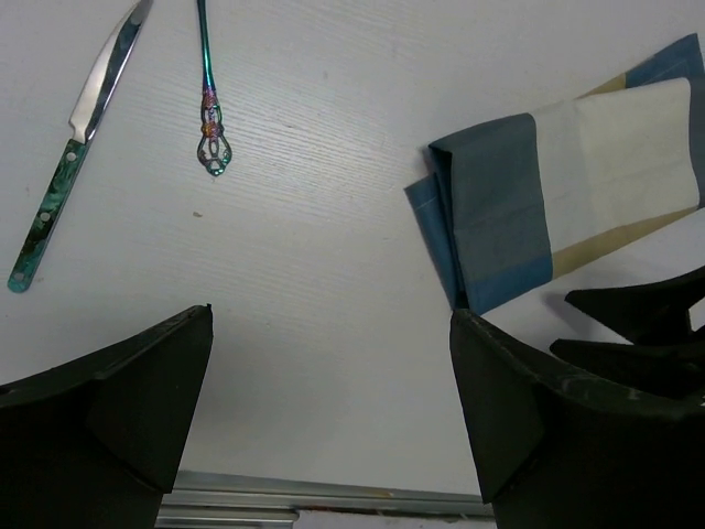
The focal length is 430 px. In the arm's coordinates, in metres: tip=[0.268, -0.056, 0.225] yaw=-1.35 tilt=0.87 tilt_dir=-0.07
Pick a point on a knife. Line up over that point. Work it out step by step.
Knife: pixel (69, 160)
Spot straight below the gripper: (256, 272)
Error right in the picture: about -0.132 m
Error up in the picture: about 0.084 m
Picture right, in the arm's axes = (cos(yaw), sin(yaw)) = (cos(-1.35), sin(-1.35)) = (0.219, -0.976)
Picture up, in the arm's axes = (-sin(yaw), cos(yaw)) = (0.976, 0.219)
Move = error right * picture right + error up * picture up = -0.132 * (0.219, -0.976) + 0.084 * (0.976, 0.219) = (0.053, 0.147) m
New position = tip + move = (0.268, -0.056) + (0.053, 0.147) = (0.321, 0.091) m
Length of the move = sqrt(0.053^2 + 0.147^2) = 0.156 m
Lined up to begin with (within 0.02 m)? 0.156 >= 0.02, so no
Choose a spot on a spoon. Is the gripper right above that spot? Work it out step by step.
Spoon: pixel (207, 105)
Spot straight below the gripper: (256, 272)
Error right in the picture: about -0.037 m
Error up in the picture: about 0.129 m
Picture right, in the arm's axes = (cos(yaw), sin(yaw)) = (cos(-1.35), sin(-1.35)) = (0.219, -0.976)
Picture up, in the arm's axes = (-sin(yaw), cos(yaw)) = (0.976, 0.219)
Move = error right * picture right + error up * picture up = -0.037 * (0.219, -0.976) + 0.129 * (0.976, 0.219) = (0.118, 0.064) m
New position = tip + move = (0.268, -0.056) + (0.118, 0.064) = (0.386, 0.008) m
Length of the move = sqrt(0.118^2 + 0.064^2) = 0.134 m
Lined up (within 0.02 m)? 0.134 >= 0.02, so no
